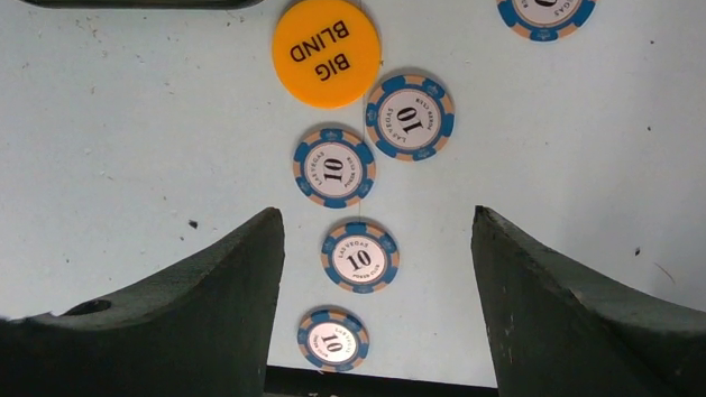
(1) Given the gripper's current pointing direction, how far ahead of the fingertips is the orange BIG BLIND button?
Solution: around 0.092m
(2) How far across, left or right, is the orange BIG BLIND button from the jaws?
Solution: left: 0.022m
